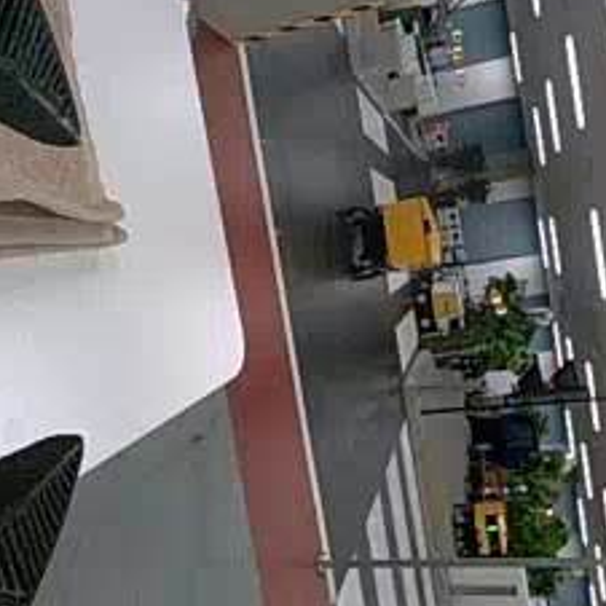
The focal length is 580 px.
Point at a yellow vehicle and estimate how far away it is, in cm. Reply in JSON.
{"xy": [395, 234], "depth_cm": 485.7}
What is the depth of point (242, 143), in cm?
302.9
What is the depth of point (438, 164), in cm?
1363.8
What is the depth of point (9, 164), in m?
0.325
